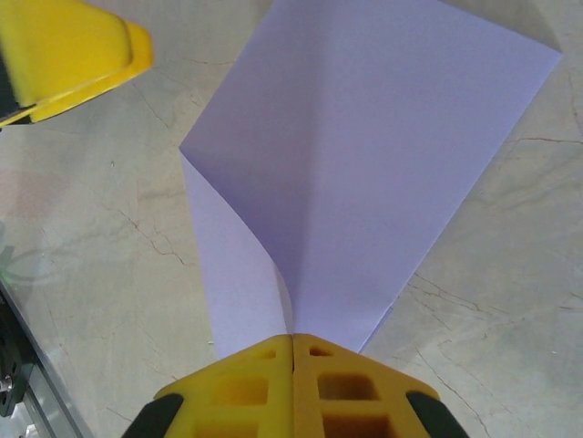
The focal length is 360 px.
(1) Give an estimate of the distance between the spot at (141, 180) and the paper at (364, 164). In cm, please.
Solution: Somewhere around 15.5 cm.
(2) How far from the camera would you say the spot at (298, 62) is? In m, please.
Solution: 0.149 m or so.
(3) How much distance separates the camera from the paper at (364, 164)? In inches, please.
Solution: Roughly 5.5 in from the viewpoint.
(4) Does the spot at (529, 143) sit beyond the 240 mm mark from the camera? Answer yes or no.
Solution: No
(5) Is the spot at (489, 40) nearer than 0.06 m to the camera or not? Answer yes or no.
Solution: No
